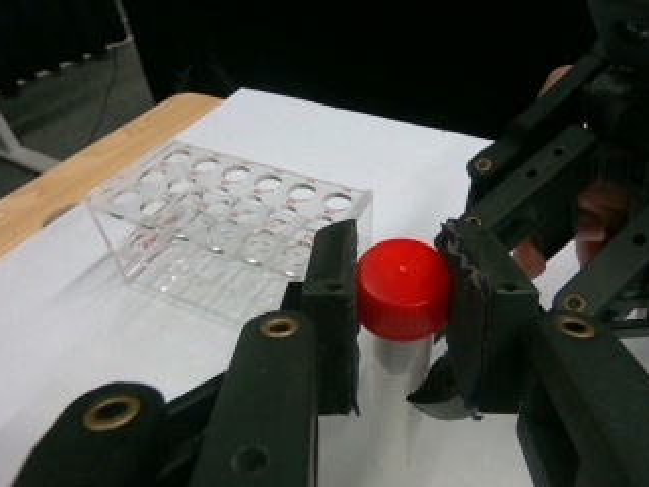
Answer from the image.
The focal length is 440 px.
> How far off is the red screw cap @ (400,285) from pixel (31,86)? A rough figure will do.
2470 millimeters.
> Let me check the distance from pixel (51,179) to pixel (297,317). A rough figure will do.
468 millimeters.
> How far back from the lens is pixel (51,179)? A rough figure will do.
452 millimeters.
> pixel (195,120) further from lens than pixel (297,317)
Yes.
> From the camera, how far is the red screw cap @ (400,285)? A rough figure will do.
91 millimeters.
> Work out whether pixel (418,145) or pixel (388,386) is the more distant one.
Pixel (418,145).
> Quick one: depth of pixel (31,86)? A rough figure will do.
2057 millimeters.
